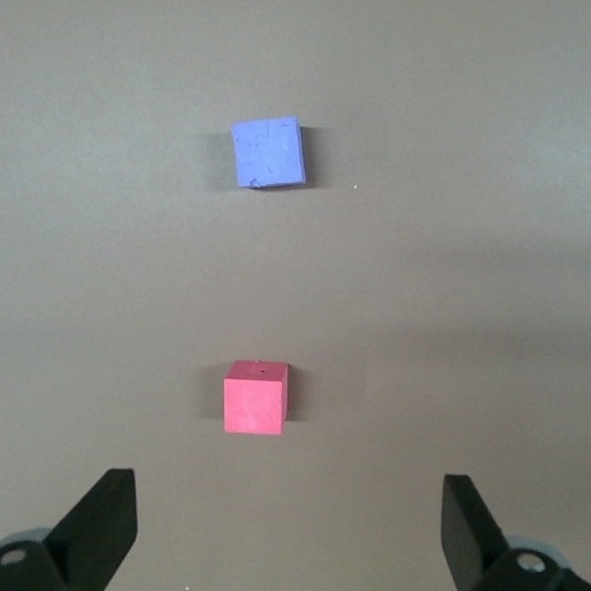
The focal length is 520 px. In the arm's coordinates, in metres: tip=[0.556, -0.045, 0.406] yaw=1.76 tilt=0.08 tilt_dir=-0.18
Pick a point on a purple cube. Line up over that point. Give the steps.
Purple cube: at (269, 149)
Where the gripper would land: (324, 302)
Error right in the image ~ -0.047 m
Error up in the image ~ 0.155 m
Image right, in the arm's axes = (cos(yaw), sin(yaw)) = (cos(1.76), sin(1.76)) = (-0.188, 0.982)
Image up, in the arm's axes = (-sin(yaw), cos(yaw)) = (-0.982, -0.188)
Move = error right * image right + error up * image up = -0.047 * (-0.188, 0.982) + 0.155 * (-0.982, -0.188) = (-0.143, -0.075) m
Goal = tip + move = (0.556, -0.045) + (-0.143, -0.075) = (0.413, -0.120) m
Length of the move = sqrt((-0.143)**2 + (-0.075)**2) = 0.161 m
Already lined up (within 0.02 m)? 0.161 >= 0.02, so no
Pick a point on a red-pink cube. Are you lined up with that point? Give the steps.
Red-pink cube: at (257, 384)
Where the gripper would land: (324, 302)
Error right in the image ~ -0.068 m
Error up in the image ~ -0.075 m
Image right, in the arm's axes = (cos(yaw), sin(yaw)) = (cos(1.76), sin(1.76)) = (-0.188, 0.982)
Image up, in the arm's axes = (-sin(yaw), cos(yaw)) = (-0.982, -0.188)
Move = error right * image right + error up * image up = -0.068 * (-0.188, 0.982) + (-0.075) * (-0.982, -0.188) = (0.086, -0.053) m
Goal = tip + move = (0.556, -0.045) + (0.086, -0.053) = (0.642, -0.098) m
Length of the move = sqrt(0.086**2 + (-0.053)**2) = 0.101 m
Lined up (within 0.02 m)? 0.101 >= 0.02, so no
